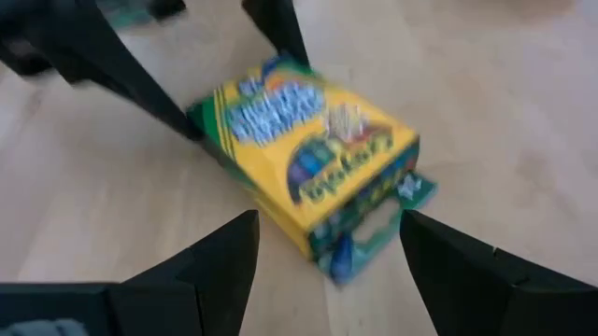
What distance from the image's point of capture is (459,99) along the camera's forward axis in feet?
0.633

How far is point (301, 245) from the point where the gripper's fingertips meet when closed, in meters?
0.030

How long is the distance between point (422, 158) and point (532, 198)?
5.4cm

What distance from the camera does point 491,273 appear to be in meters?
0.063

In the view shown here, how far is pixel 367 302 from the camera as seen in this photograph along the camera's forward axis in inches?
4.85

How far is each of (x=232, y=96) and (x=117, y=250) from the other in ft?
0.317

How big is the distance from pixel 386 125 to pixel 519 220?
0.249 feet

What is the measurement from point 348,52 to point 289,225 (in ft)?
0.526

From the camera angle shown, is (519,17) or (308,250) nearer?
(308,250)

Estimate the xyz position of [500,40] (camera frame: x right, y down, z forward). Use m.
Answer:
(0.152, -0.099, 0.229)

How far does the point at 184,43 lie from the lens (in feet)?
0.856

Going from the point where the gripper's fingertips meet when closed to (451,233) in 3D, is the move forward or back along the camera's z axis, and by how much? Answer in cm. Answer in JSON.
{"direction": "back", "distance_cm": 2.6}

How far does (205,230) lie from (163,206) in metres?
0.029

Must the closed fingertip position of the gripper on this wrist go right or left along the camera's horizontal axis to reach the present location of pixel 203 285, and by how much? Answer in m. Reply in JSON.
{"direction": "left", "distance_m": 0.030}

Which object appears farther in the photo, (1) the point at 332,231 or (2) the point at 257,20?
(2) the point at 257,20

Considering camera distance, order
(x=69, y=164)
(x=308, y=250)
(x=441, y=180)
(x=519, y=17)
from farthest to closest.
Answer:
(x=519, y=17), (x=69, y=164), (x=441, y=180), (x=308, y=250)

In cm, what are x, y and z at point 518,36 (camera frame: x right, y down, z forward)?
(16.6, -10.2, 23.0)

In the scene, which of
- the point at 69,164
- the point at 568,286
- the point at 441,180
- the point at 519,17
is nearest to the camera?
the point at 568,286

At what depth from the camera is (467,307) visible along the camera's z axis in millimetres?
70

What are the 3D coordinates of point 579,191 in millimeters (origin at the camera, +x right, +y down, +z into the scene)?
(136, 11, 147)

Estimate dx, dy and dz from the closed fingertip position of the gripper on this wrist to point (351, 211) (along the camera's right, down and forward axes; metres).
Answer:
(0.012, 0.000, 0.024)

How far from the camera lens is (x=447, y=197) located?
0.150m

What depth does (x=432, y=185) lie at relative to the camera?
0.508ft

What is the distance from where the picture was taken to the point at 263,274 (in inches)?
5.25

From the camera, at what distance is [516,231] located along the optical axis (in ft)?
0.449

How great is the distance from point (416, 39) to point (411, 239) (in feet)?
0.641

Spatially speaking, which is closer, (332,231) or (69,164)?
(332,231)
